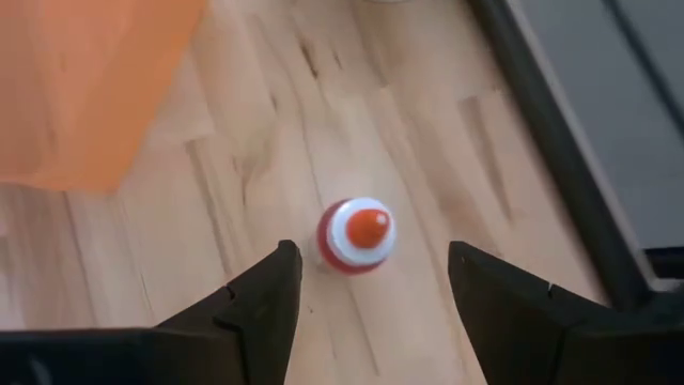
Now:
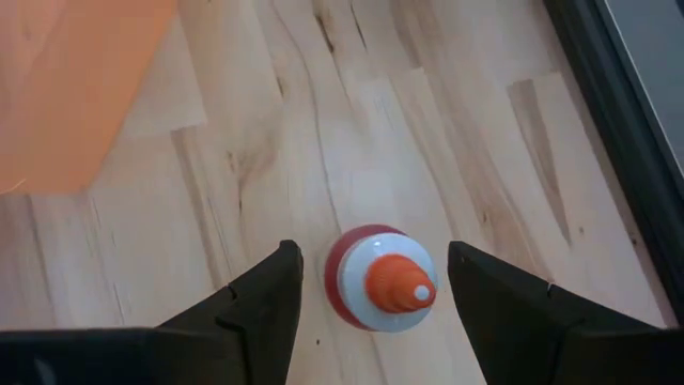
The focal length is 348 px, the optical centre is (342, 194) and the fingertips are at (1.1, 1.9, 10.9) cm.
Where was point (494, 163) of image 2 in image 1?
[449, 162]
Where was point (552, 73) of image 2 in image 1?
[492, 91]
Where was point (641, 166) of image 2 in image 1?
[565, 162]
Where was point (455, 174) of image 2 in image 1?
[418, 172]
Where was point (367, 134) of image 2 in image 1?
[345, 140]
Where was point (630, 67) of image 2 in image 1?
[553, 84]
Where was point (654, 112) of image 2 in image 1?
[576, 118]
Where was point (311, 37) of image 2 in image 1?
[298, 65]
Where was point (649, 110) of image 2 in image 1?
[571, 116]
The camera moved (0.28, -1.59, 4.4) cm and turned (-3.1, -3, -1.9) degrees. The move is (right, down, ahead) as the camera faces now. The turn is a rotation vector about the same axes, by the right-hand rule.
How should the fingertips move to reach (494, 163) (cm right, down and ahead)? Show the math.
Match in image 1: (449, 162)
Lens distortion: small
With the camera's turn undone = (449, 162) rotated by (3.1, 3, 1.9) degrees = (471, 146)
Shift in x = 471 - 494 = -23 px
Pixels from centre = 471 - 342 = 129 px
Depth = (focal length * move right - pixels from centre * move ahead) / shift = (348 * 0.28 - 129 * 4.4) / (-23) = (97.44 - 567.6) / (-23) = -470.16 / (-23) = 20.4 cm
Right of the camera = (x - centre x) * depth / focal length = (494 - 342) * 20.4 / 348 = 8.9 cm
Down from the camera = (y - centre y) * depth / focal length = (163 - 194) * 20.4 / 348 = -1.8 cm
Offset = (right, down, depth) - fingertips = (8.9, -1.8, 20.4) - (1.1, 1.9, 10.9) = (7.8, -3.7, 9.5) cm
Between the fingers? no
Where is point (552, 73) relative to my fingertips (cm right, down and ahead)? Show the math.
Match in image 1: (492, 91)
Lens distortion: small
With the camera's turn undone = (492, 91) rotated by (3.1, 3, 1.9) degrees = (521, 73)
Shift in x = 521 - 552 = -31 px
Pixels from centre = 521 - 342 = 179 px
Depth = (focal length * move right - pixels from centre * move ahead) / shift = (348 * 0.28 - 179 * 4.4) / (-31) = (97.44 - 787.6) / (-31) = -690.16 / (-31) = 22.3 cm
Right of the camera ≈ 13.6 cm
Down from the camera ≈ -7.9 cm
Offset = (right, down, depth) - fingertips = (13.6, -7.9, 22.3) - (1.1, 1.9, 10.9) = (12.5, -9.8, 11.4) cm
Between the fingers? no
